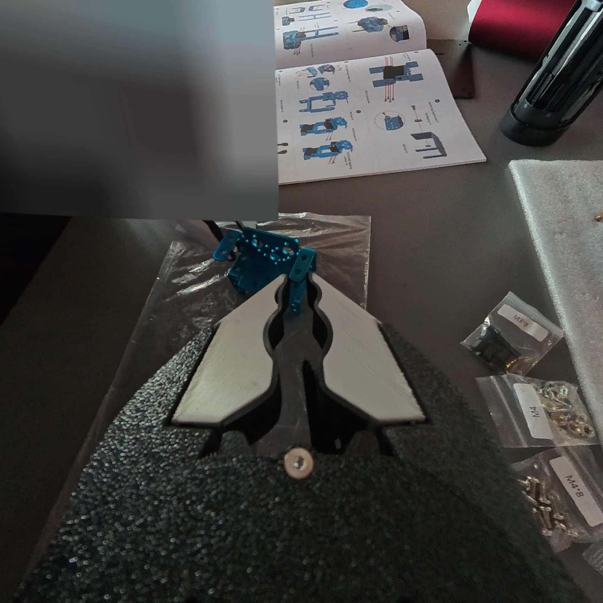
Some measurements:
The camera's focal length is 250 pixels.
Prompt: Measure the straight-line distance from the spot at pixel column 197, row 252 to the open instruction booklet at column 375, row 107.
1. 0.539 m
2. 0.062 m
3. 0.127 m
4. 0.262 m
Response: 4. 0.262 m

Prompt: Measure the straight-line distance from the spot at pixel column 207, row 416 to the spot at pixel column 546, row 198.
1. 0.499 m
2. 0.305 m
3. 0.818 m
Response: 2. 0.305 m

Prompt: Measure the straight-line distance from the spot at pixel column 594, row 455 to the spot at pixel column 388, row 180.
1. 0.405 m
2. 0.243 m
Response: 2. 0.243 m

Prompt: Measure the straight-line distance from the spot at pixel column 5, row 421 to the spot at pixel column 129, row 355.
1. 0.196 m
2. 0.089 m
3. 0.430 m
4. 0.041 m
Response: 2. 0.089 m

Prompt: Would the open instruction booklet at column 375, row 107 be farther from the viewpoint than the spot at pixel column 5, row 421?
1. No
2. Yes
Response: 2. Yes

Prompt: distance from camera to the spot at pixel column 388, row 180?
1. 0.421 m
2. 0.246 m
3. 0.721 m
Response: 2. 0.246 m

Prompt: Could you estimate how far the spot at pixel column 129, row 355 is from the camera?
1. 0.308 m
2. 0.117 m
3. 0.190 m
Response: 3. 0.190 m

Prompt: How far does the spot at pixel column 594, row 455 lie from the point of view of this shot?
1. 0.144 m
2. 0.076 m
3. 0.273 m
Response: 1. 0.144 m

